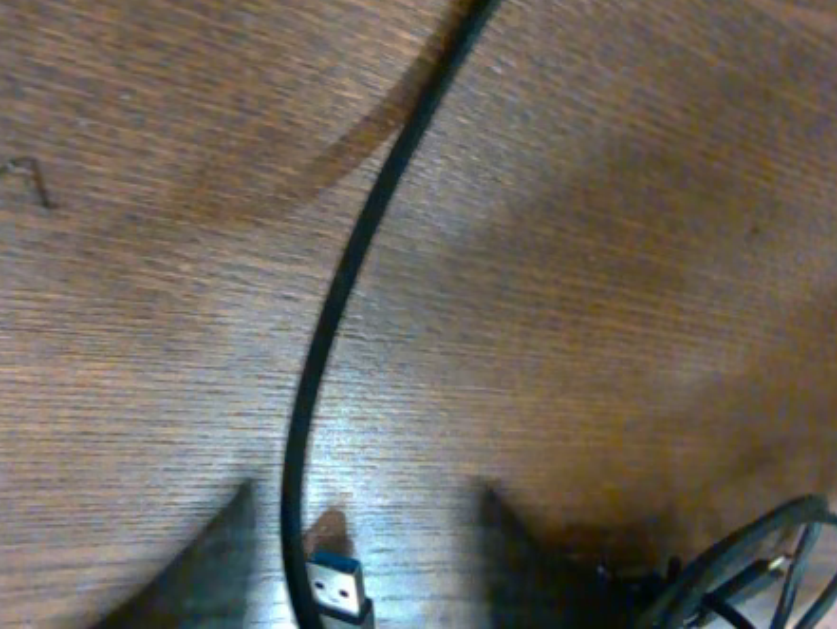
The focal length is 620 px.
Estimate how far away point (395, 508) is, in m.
0.14
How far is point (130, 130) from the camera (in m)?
0.08
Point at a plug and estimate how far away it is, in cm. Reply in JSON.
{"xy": [334, 571], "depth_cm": 14.0}
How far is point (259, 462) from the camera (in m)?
0.12
